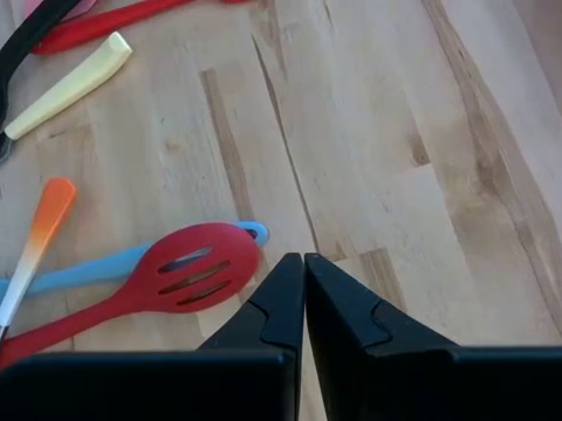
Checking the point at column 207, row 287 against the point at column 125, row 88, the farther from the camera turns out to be the point at column 125, row 88.
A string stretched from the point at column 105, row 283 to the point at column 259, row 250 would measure 10.8 cm.
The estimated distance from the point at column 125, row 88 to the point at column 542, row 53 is 28.8 cm.
